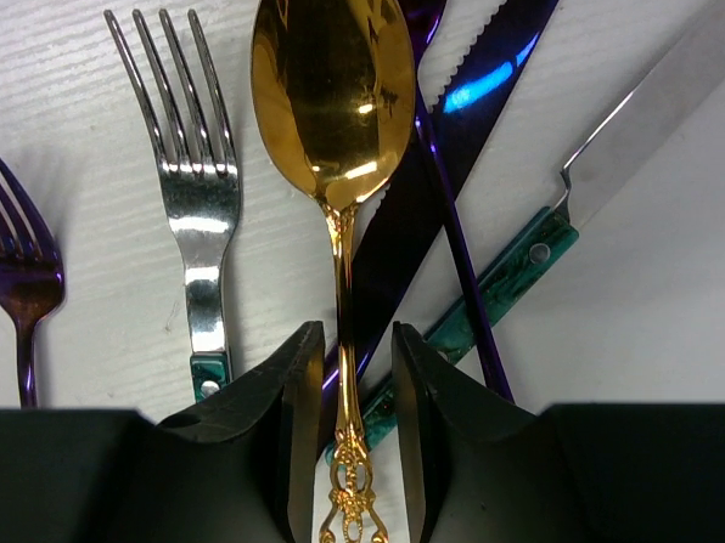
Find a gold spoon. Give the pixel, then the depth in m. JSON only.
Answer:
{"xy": [333, 86], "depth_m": 0.123}

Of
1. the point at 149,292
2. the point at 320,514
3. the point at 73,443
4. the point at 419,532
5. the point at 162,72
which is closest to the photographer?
the point at 73,443

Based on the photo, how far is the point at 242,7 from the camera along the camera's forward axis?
125mm

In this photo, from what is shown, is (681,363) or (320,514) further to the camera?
(320,514)

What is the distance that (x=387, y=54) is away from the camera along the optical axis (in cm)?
12.1

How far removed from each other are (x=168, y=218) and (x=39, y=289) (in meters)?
0.052

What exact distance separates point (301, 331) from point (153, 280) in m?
0.055

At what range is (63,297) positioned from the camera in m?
0.155

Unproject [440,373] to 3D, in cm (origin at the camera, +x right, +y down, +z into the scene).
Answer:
(1.6, 2.1, 9.8)

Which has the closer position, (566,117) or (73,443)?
(73,443)

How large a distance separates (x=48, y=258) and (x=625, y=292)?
0.603 ft

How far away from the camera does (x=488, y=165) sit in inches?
5.48

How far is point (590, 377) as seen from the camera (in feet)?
0.538

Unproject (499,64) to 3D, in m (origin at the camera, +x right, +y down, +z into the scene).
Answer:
(0.037, -0.056, 0.128)

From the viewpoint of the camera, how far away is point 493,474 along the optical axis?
1.76 inches

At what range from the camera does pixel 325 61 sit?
0.395 feet

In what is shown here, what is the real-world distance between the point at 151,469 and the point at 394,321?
0.110 meters

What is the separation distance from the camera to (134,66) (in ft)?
0.424
